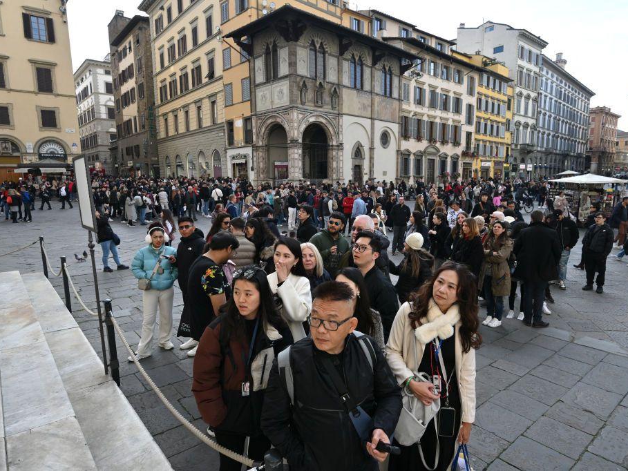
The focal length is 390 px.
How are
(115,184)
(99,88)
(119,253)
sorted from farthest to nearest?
(99,88) → (115,184) → (119,253)

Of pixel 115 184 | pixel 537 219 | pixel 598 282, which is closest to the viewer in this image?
pixel 537 219

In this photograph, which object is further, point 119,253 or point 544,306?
point 119,253

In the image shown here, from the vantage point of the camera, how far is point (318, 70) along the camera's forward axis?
24396 mm

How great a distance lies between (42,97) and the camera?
29.4 m

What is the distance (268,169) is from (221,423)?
79.6ft

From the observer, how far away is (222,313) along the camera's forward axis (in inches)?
98.8

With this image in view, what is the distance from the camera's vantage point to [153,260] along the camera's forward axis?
15.5ft

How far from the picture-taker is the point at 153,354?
16.2 ft

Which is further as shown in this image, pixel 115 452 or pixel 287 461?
pixel 115 452

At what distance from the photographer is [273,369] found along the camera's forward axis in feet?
6.48

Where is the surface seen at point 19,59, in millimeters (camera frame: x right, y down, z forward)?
(-21109, -12635, 28507)

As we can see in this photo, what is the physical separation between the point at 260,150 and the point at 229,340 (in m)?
24.4

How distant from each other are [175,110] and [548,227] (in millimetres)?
36061

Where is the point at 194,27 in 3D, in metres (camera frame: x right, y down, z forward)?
(-9.45, -16.48, 31.00)

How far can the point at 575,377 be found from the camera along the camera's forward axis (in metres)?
4.20

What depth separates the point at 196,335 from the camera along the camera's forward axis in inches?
145

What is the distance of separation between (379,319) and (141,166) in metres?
46.2

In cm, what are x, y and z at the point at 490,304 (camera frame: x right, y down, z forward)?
(269, 104, 577)

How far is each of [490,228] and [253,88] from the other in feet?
75.2

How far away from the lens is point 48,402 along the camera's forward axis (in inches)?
133

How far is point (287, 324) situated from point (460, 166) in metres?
40.1

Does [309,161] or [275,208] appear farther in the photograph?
[309,161]
